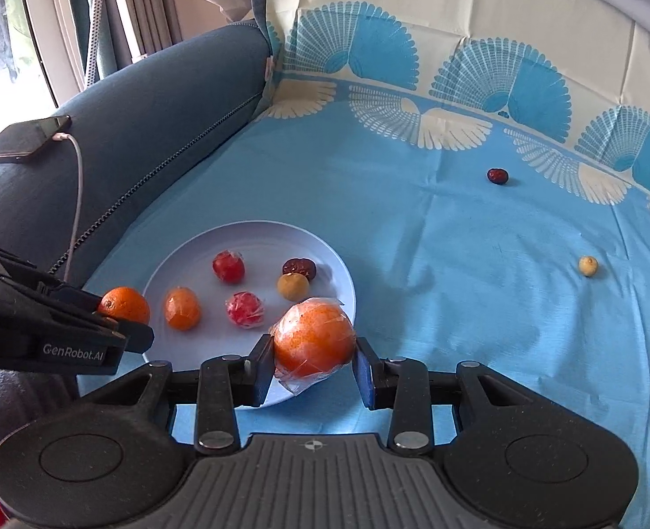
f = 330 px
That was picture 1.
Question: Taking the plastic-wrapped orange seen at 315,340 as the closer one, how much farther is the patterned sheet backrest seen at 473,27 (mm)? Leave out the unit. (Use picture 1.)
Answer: 293

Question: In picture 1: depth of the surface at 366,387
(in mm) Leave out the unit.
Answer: 101

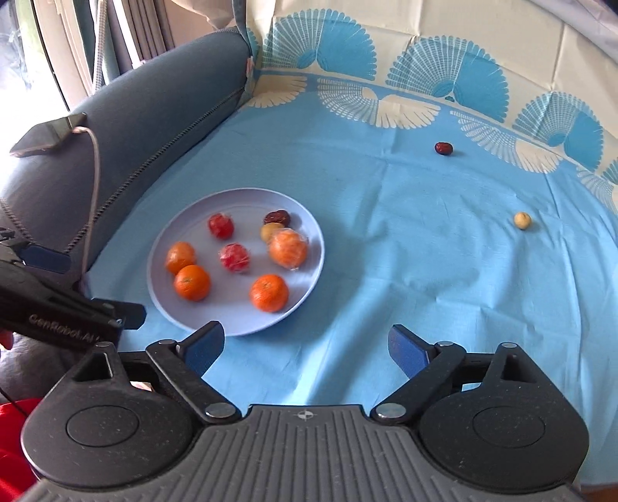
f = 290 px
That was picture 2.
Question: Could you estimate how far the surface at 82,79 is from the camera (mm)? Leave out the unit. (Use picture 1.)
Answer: 730

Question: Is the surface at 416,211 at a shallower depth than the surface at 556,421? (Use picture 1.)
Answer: No.

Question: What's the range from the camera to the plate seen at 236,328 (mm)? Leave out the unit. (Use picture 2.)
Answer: 266

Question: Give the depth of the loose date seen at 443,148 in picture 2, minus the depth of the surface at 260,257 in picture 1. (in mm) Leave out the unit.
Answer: 90

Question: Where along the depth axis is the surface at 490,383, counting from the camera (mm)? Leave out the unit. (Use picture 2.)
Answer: 61

